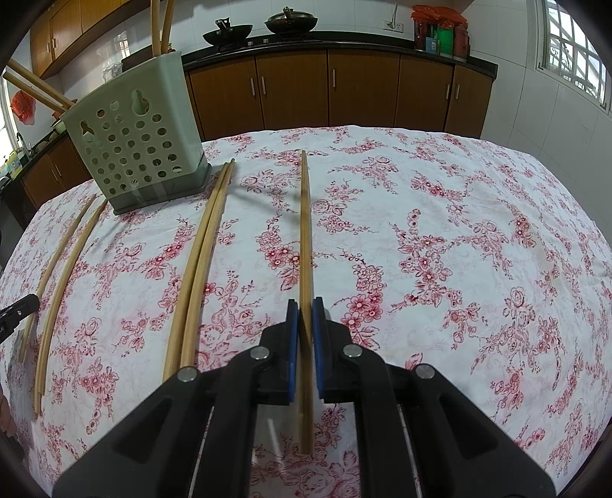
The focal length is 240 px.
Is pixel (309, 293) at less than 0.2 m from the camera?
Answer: Yes
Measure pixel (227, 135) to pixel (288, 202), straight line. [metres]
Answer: About 1.318 m
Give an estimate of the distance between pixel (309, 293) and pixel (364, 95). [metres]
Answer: About 1.382 m
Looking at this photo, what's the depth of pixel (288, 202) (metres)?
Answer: About 0.200 m
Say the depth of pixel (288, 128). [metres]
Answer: About 1.260 m
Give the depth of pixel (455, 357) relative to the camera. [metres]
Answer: About 0.104 m
